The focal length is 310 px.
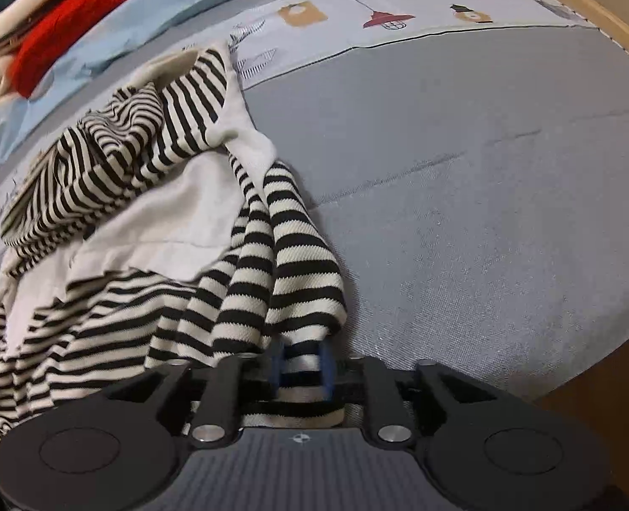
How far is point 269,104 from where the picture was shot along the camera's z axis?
301mm

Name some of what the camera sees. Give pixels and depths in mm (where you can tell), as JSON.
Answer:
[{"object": "red knit", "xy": [60, 39]}, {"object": "printed sheet", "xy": [390, 22], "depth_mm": 340}, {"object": "grey mattress", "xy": [474, 195], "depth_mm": 205}]

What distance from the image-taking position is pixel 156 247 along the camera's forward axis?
236 millimetres

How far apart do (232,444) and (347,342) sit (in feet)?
0.450

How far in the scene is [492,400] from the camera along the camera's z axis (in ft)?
0.201

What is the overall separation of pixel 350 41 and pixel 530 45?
0.246 meters

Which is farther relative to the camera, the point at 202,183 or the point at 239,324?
the point at 202,183

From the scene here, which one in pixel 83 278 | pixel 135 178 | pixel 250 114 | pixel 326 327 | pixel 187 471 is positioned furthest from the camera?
pixel 250 114

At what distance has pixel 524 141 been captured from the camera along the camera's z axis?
215mm

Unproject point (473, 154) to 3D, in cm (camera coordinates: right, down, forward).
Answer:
(12.6, -8.1, 22.0)

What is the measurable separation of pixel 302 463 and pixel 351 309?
14.6 cm

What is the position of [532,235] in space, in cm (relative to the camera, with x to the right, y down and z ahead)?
(15.1, -1.5, 18.2)

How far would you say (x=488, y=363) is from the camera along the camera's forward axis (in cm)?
15.8

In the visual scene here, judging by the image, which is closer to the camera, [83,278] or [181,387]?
[181,387]

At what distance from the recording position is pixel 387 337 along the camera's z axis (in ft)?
0.590

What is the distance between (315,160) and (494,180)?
14.3 cm

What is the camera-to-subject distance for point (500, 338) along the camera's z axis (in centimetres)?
16.1

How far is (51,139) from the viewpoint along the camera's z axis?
483 mm
